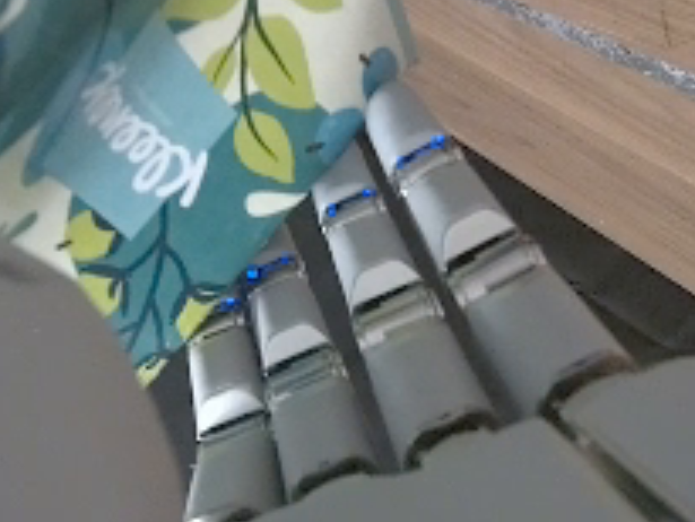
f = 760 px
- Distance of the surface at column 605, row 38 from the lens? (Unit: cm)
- 44.6cm
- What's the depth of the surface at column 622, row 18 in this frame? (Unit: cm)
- 42.0cm
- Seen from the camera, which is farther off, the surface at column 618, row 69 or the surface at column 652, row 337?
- the surface at column 652, row 337
